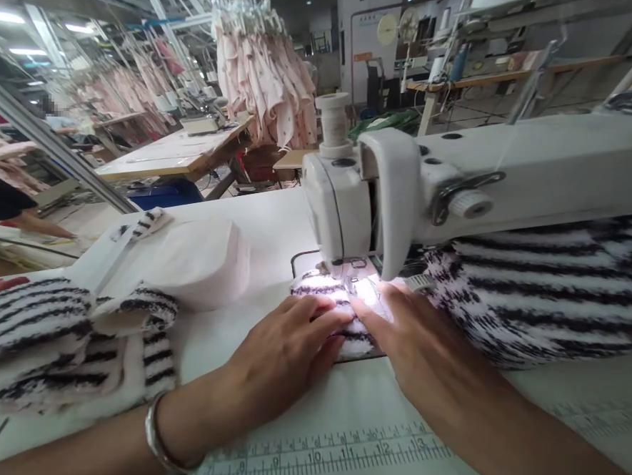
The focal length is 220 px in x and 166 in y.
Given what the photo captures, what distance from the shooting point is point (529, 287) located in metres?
0.154

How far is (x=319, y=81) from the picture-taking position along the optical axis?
15.826 feet

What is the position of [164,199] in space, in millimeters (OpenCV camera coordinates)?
(-815, -270, 1140)

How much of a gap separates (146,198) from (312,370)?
1.391 meters

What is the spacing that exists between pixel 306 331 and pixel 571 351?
15.9 cm

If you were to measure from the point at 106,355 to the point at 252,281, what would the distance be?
16.7cm

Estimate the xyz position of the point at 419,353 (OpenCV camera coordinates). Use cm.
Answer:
(7.2, 10.8, 16.9)

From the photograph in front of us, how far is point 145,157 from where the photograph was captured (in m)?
1.029

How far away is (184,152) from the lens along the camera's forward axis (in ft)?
3.231

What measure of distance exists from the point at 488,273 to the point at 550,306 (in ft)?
0.114

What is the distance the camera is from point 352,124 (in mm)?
2796

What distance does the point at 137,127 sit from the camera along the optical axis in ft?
12.202

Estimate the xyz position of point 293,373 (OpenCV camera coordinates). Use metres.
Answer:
(-0.017, 0.133, 0.173)

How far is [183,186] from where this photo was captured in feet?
3.808

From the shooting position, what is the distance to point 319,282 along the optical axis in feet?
0.909

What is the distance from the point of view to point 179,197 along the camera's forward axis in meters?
1.171
